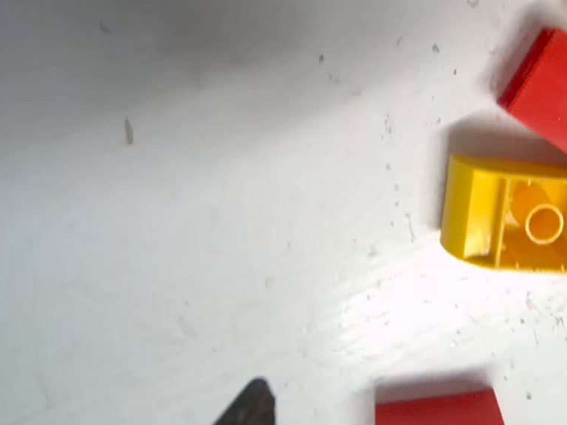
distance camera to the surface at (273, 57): 0.173 meters.
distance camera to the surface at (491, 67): 0.161 meters.
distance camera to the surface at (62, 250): 0.208 meters.
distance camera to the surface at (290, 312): 0.204 meters.
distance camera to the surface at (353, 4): 0.162 meters.
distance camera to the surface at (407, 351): 0.203 meters.
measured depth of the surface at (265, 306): 0.204 meters.
